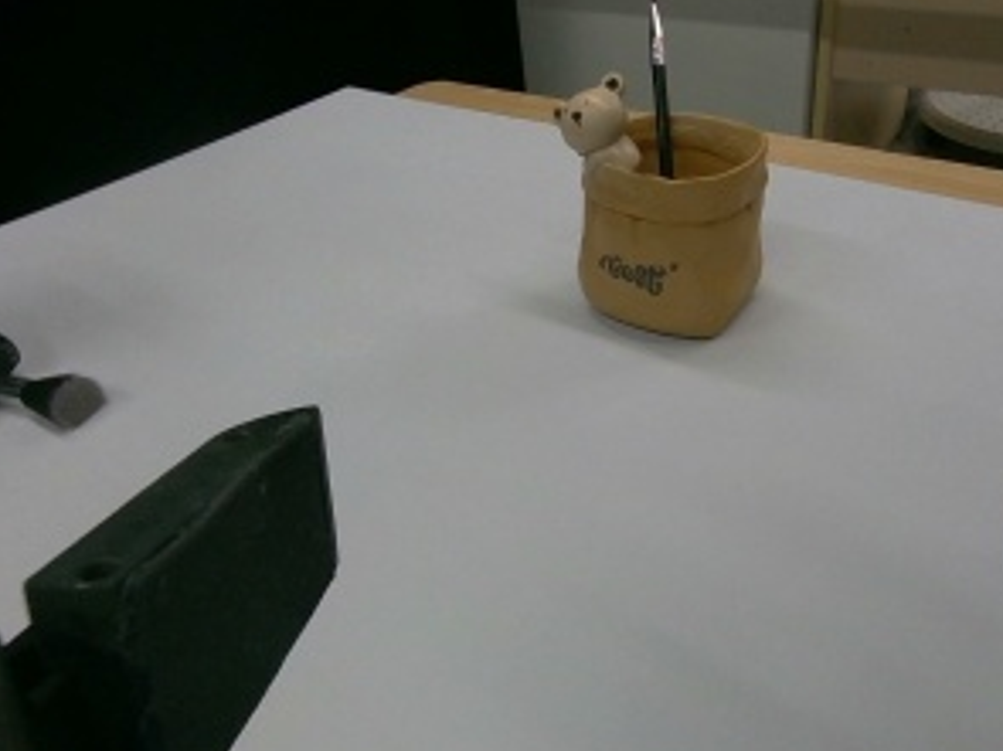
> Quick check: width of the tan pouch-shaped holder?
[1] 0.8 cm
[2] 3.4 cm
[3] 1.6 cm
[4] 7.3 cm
4
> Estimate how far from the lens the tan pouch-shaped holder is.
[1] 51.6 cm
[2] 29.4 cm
2
